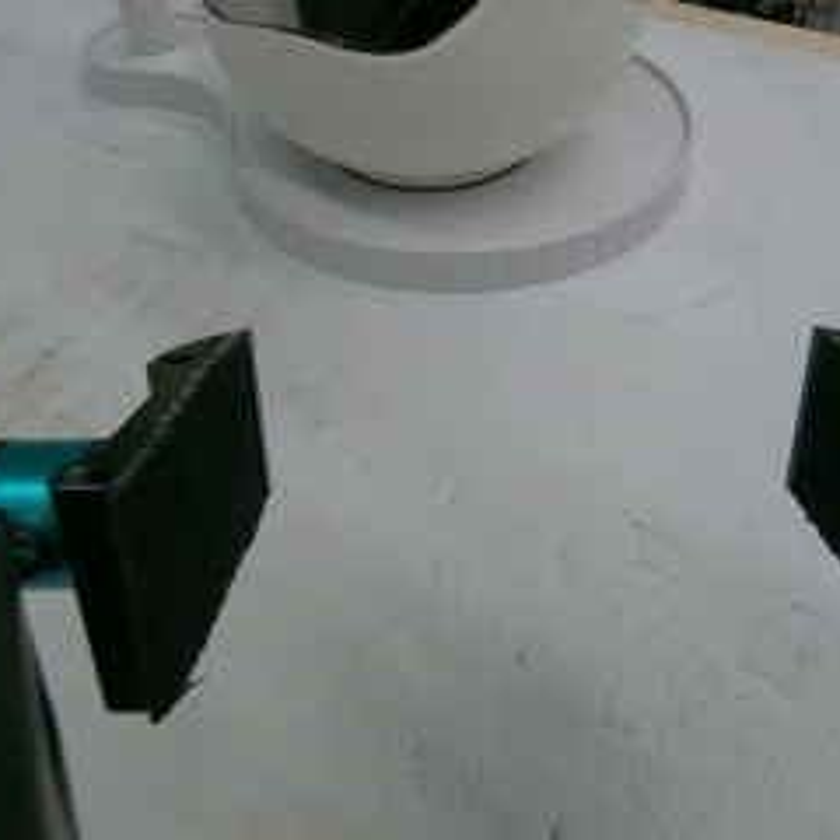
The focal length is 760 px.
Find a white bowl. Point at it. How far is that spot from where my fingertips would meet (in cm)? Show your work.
Where the fingertips would meet: pixel (528, 463), depth ≈ 11.2 cm
White bowl: pixel (428, 113), depth ≈ 19.8 cm
Forward = object depth - fingertip depth = 19.8 - 11.2 = 8.6 cm
Right of the fingertips ≈ -1.9 cm
Down from the fingertips ≈ -8.6 cm
Total distance = sqrt(forward^2 + right^2 + down^2) = sqrt(8.6^2 + (-1.9)^2 + (-8.6)^2) = 12.3 cm
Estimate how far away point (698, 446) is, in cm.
19.2
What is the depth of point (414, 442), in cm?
19.4
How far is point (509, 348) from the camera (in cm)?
21.5
